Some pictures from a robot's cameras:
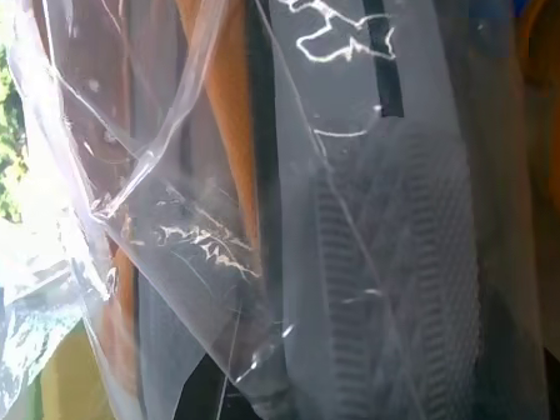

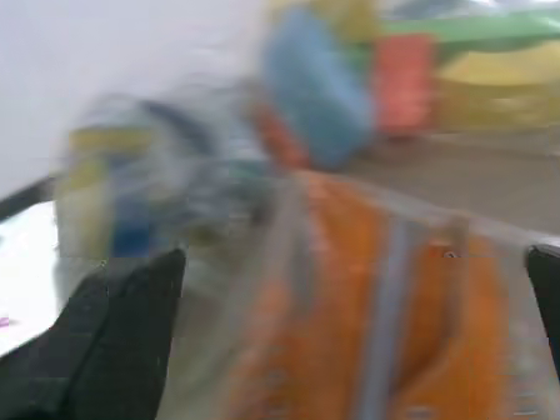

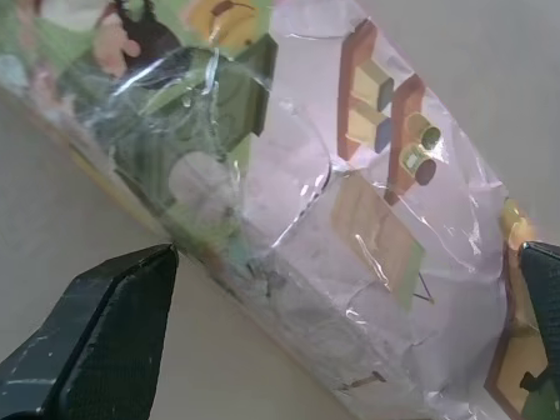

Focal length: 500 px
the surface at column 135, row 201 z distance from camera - 8.8 cm
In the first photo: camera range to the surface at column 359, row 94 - 6.5 cm
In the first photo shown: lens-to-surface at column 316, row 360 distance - 6.2 cm
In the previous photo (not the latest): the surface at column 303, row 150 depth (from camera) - 37.1 cm
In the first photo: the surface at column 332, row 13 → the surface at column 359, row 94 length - 1.3 cm
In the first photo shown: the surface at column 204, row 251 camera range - 8.3 cm
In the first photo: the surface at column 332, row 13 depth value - 6.9 cm
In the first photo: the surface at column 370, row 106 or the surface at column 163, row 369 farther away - the surface at column 163, row 369
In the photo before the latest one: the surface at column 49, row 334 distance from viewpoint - 6.5 cm
